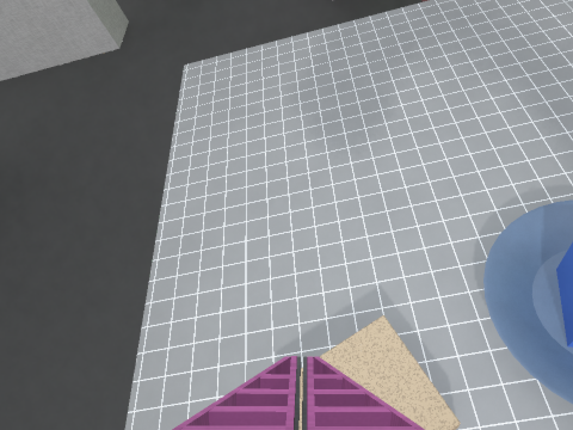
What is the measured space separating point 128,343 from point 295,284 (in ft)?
3.270

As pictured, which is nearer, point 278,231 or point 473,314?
point 473,314

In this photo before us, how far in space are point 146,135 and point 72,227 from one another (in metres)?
0.475

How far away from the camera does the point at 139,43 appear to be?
2.241m

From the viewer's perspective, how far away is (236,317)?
0.349 m

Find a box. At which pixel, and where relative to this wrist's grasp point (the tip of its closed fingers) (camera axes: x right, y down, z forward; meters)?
(389, 375), offset (0.066, 0.065, 0.150)

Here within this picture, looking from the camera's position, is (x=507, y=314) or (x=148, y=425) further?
(x=148, y=425)

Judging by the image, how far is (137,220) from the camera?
1458 millimetres

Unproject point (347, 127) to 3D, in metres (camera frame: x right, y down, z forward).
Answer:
(0.070, -0.100, 0.445)

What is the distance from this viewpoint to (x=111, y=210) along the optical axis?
152.4cm

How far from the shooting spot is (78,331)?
1.255 metres

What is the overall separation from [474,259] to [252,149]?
0.270m

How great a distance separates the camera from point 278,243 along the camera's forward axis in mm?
381

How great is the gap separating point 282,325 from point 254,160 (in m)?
0.199

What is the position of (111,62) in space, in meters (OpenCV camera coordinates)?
(-0.920, -0.808, 2.193)

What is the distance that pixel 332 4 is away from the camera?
196.1cm

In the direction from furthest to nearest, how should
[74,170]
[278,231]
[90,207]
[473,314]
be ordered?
1. [74,170]
2. [90,207]
3. [278,231]
4. [473,314]

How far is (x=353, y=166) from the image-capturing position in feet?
1.344
